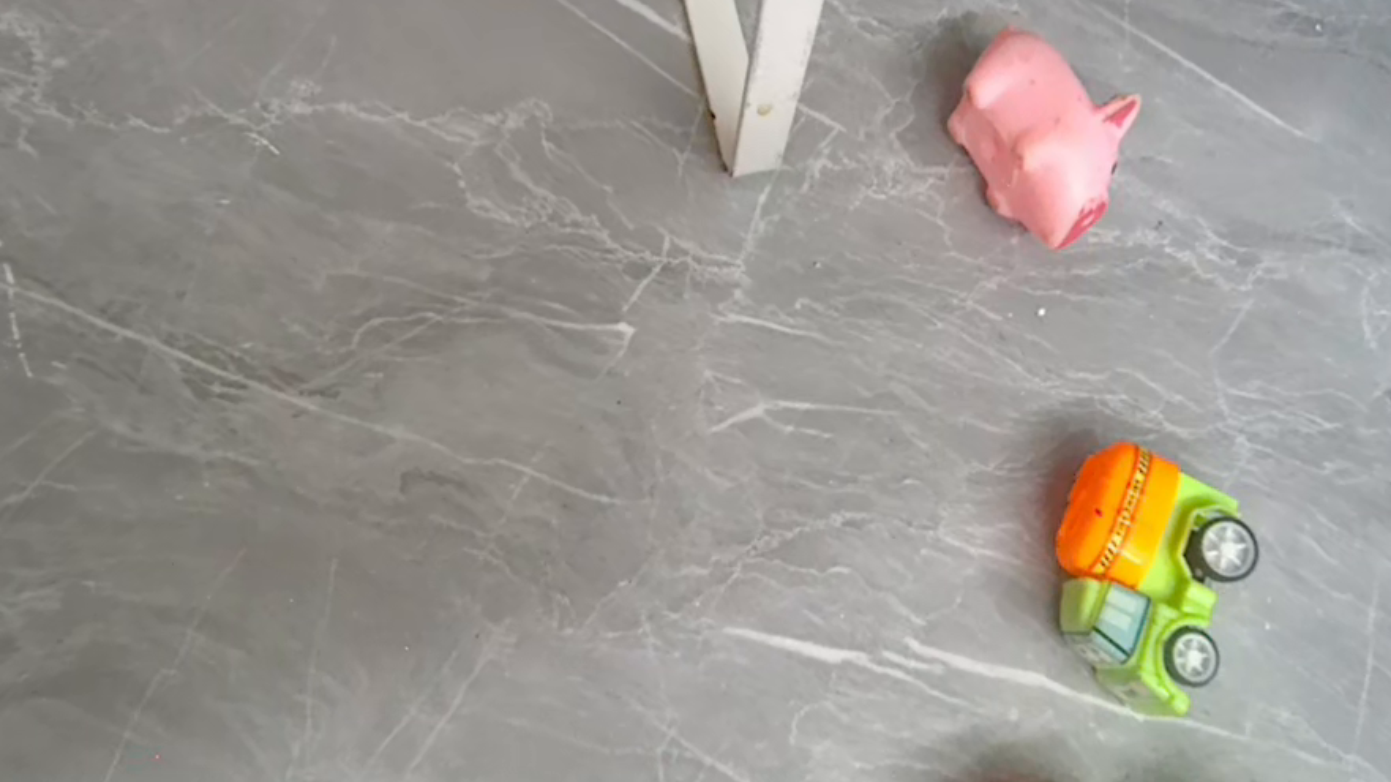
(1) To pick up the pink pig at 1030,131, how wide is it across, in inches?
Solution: 1.5 in
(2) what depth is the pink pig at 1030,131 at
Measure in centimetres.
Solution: 23.6 cm
